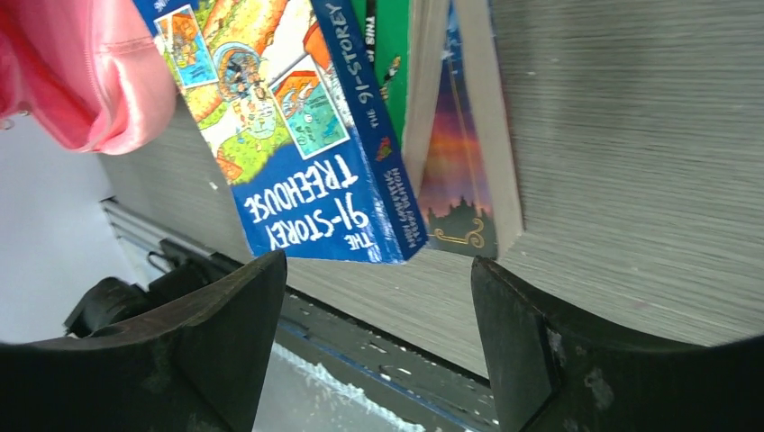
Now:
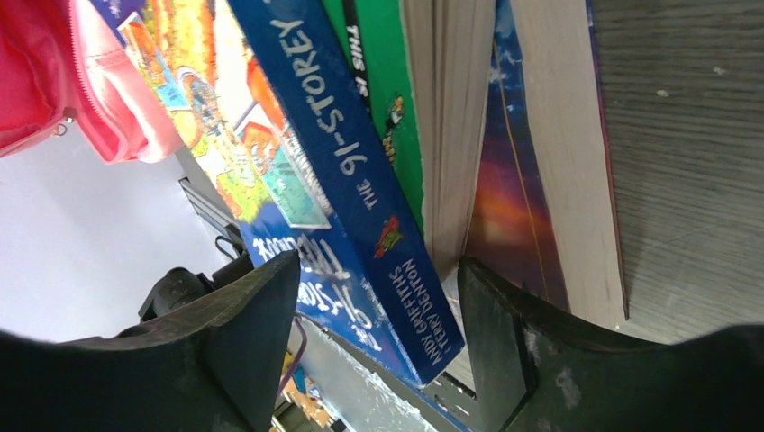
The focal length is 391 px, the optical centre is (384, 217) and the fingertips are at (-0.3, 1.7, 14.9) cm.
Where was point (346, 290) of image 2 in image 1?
[349, 197]
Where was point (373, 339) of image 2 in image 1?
[365, 237]
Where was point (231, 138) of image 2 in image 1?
[262, 95]
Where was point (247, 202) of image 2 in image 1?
[254, 157]
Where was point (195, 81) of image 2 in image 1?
[238, 53]
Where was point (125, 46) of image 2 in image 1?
[156, 35]
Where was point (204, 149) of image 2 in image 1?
[217, 118]
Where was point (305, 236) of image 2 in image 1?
[317, 161]
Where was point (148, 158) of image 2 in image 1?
[116, 149]
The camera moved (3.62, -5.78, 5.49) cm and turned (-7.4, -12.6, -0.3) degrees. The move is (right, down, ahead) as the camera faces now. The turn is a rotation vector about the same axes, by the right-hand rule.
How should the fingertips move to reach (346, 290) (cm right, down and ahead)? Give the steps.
In image 1: (349, 197)
Lens distortion: small
With the camera's turn undone = (349, 197) rotated by (7.4, 12.6, 0.3) degrees = (436, 145)
Disparity in y = 145 - 290 = -145 px
Pixels from centre = 145 - 217 = -72 px
Depth = (focal length × move down - pixels from centre × move ahead) / disparity = (391 × (-5.78) - (-72) × 5.49) / (-145) = (-2259.98 - (-395.28)) / (-145) = -1864.7 / (-145) = 12.9 cm
Right of the camera = (x - centre x) × depth / focal length = (346 - 384) × 12.9 / 391 = -1.3 cm
Down from the camera = (y - centre y) × depth / focal length = (290 - 217) × 12.9 / 391 = 2.4 cm
From the fingertips = (right, down, depth) - fingertips = (-1.3, 2.4, 12.9) - (-0.3, 1.7, 14.9) = (-1.0, 0.7, -2.0) cm
Between the fingers? maybe
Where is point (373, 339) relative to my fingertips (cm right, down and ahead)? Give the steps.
In image 1: (365, 237)
Lens distortion: small
With the camera's turn undone = (365, 237) rotated by (7.4, 12.6, 0.3) degrees = (452, 186)
Disparity in y = 186 - 339 = -153 px
Pixels from centre = 186 - 217 = -31 px
Depth = (focal length × move down - pixels from centre × move ahead) / disparity = (391 × (-5.78) - (-31) × 5.49) / (-153) = (-2259.98 - (-170.19)) / (-153) = -2089.79 / (-153) = 13.7 cm
Right of the camera = (x - centre x) × depth / focal length = (373 - 384) × 13.7 / 391 = -0.4 cm
Down from the camera = (y - centre y) × depth / focal length = (339 - 217) × 13.7 / 391 = 4.3 cm
From the fingertips = (right, down, depth) - fingertips = (-0.4, 4.3, 13.7) - (-0.3, 1.7, 14.9) = (-0.1, 2.6, -1.2) cm
Between the fingers? maybe
